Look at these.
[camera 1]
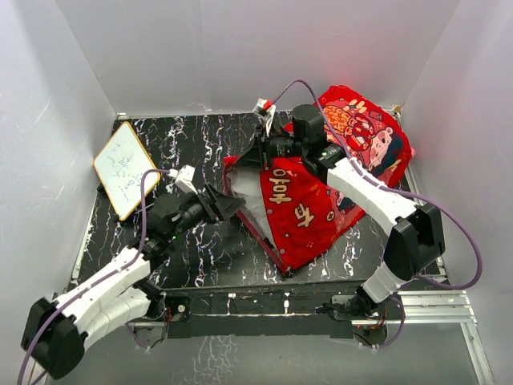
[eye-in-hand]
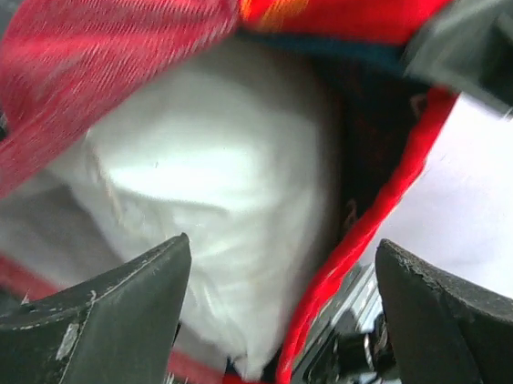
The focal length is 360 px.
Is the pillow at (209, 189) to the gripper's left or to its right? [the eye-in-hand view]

left

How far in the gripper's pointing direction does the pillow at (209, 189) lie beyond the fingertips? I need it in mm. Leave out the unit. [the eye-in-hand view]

47

